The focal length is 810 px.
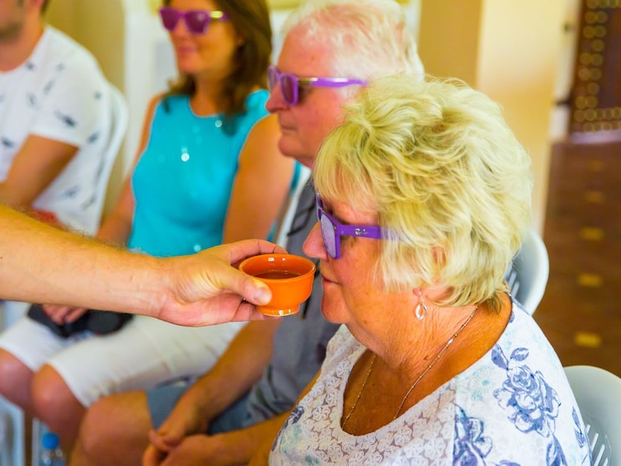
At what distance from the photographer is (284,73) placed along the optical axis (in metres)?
2.08

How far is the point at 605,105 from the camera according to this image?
864cm

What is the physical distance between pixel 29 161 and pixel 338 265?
1.77 metres

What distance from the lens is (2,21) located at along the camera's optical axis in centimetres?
301

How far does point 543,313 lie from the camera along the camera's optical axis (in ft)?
14.5

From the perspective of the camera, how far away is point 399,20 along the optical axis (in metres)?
2.04

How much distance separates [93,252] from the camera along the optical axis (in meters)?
1.51

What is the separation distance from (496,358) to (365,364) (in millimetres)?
358

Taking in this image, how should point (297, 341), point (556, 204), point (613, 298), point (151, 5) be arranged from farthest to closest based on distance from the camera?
point (556, 204) > point (613, 298) > point (151, 5) > point (297, 341)

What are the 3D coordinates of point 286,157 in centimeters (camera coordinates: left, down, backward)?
(7, -22, -237)

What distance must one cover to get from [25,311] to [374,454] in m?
1.79

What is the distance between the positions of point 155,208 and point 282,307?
1.29 metres

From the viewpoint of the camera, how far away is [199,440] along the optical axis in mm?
1898

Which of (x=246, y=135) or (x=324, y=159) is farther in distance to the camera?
(x=246, y=135)

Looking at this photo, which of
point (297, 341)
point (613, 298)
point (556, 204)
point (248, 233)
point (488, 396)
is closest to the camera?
point (488, 396)

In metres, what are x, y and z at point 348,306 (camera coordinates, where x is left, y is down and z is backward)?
(-0.07, 0.13, -1.43)

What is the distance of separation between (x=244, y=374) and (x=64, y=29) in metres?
2.95

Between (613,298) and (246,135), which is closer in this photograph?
(246,135)

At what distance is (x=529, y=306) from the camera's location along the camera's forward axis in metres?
1.63

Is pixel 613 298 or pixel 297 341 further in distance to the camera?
pixel 613 298

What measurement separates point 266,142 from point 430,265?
46.7 inches

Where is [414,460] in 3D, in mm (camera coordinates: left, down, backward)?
(-155, 339, -1200)

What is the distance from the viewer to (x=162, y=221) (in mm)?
2607
